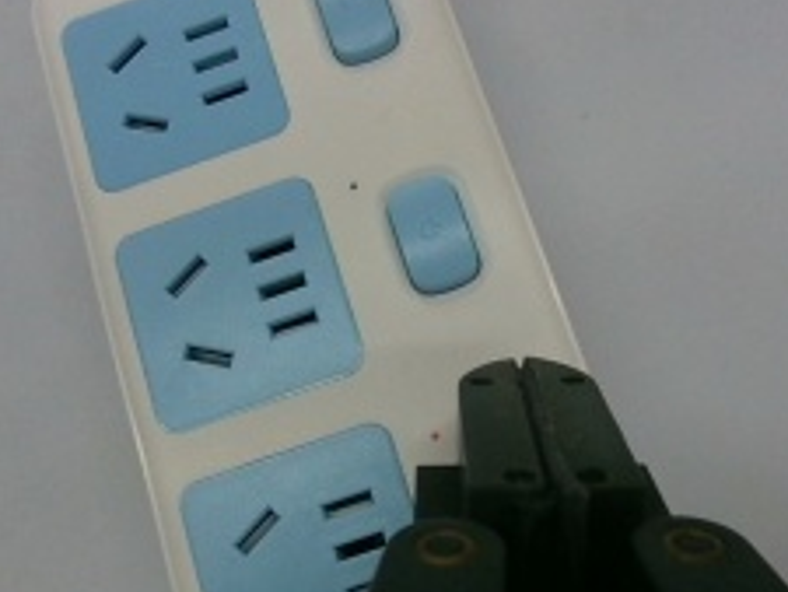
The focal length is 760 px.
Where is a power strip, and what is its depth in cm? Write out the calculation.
Pixel: (320, 274)
Edges: (110, 325), (527, 218)
Apparent size = sqrt((527 - 110)^2 + (325 - 218)^2) = 431 px
Real size ≈ 6.9 cm
Depth = focal length * real size / apparent size = 760 * 6.9 / 431 = 12.2 cm
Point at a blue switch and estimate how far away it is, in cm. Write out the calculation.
Pixel: (425, 208)
Edges: (415, 179), (451, 288)
Apparent size = sqrt((451 - 415)^2 + (288 - 179)^2) = 115 px
Real size ≈ 1.9 cm
Depth = focal length * real size / apparent size = 760 * 1.9 / 115 = 12.6 cm
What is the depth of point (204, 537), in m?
0.115
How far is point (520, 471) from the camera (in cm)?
7.9
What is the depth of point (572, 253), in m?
0.149
